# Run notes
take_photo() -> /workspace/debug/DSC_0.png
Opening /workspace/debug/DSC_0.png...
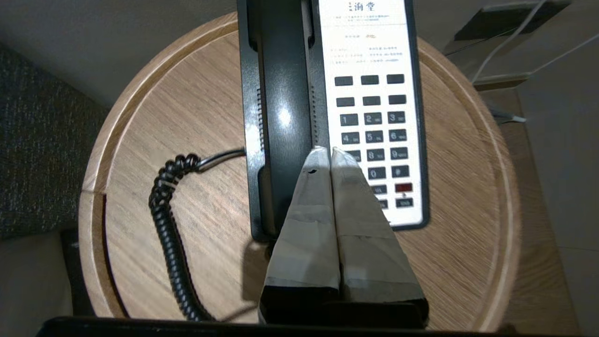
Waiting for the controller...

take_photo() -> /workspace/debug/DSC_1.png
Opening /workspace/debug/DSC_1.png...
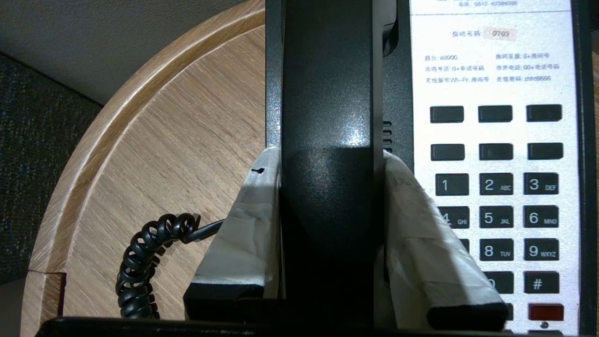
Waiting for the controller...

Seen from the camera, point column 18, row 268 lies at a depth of 13.7 inches.
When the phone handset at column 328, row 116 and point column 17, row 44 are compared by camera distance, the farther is point column 17, row 44.
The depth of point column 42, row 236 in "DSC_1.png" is 7.0 inches.
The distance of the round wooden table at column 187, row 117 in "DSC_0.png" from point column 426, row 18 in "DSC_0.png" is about 19.9 inches.
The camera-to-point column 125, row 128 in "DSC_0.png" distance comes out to 11.1 inches.
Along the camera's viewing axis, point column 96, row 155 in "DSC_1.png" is 7.4 inches out.
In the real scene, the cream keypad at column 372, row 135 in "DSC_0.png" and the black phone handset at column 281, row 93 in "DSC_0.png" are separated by 3.2 inches, point to point.
